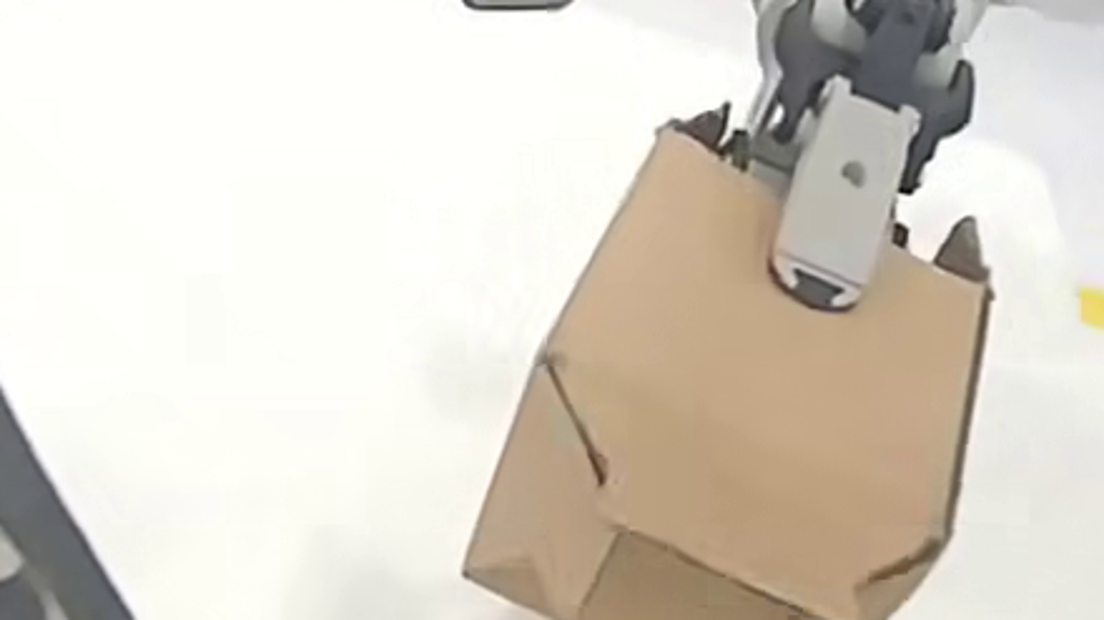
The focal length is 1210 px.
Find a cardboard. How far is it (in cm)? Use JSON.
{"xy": [723, 488], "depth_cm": 22.3}
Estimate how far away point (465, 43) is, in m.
0.639
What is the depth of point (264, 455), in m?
0.394
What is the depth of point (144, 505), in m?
0.364
